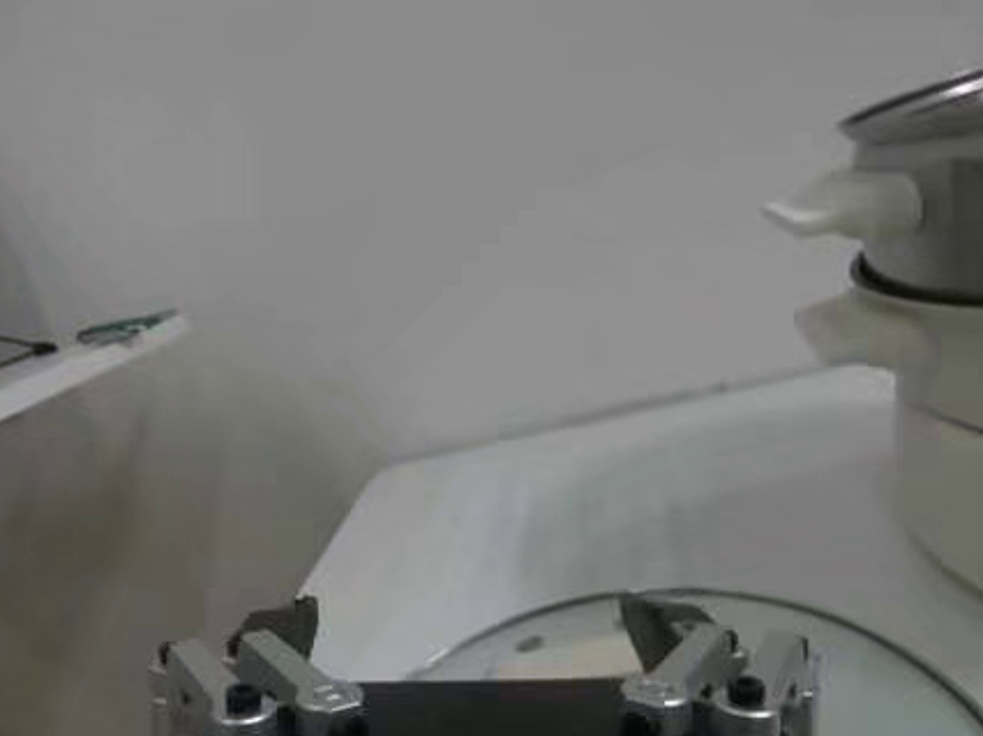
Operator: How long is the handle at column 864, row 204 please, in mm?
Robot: It's about 62 mm long.
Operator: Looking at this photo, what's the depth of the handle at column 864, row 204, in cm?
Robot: Roughly 30.3 cm from the viewpoint.
